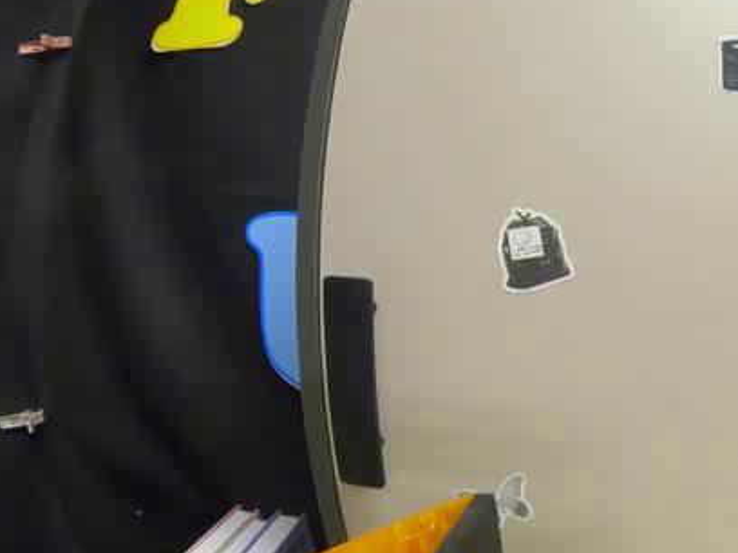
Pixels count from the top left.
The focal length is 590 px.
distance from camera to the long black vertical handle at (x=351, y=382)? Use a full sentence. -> The long black vertical handle at (x=351, y=382) is at a depth of 377 millimetres.
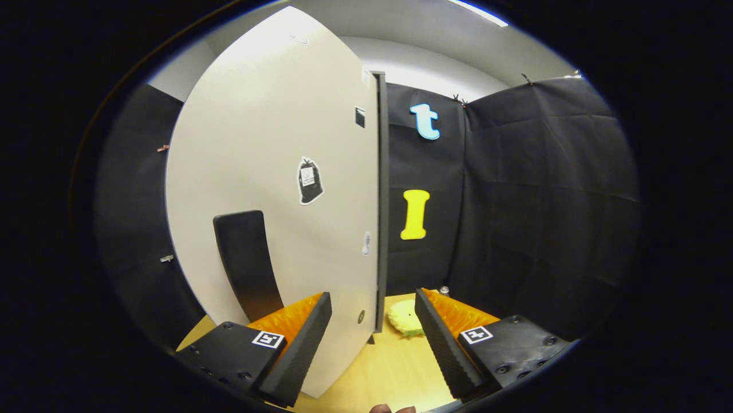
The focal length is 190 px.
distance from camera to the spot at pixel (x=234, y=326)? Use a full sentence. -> The spot at pixel (x=234, y=326) is at a depth of 64 millimetres.
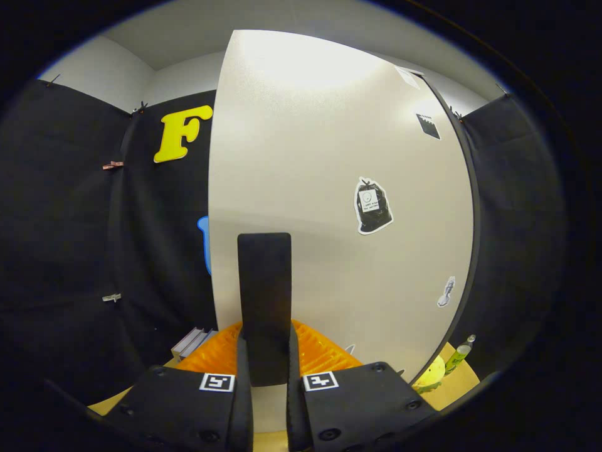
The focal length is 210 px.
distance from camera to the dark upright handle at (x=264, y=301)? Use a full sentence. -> The dark upright handle at (x=264, y=301) is at a depth of 113 millimetres.
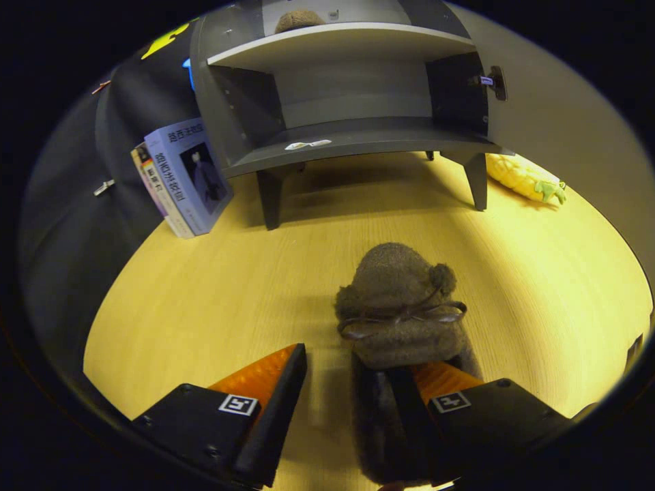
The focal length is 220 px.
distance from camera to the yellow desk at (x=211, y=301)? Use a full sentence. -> The yellow desk at (x=211, y=301) is at a depth of 271 millimetres.
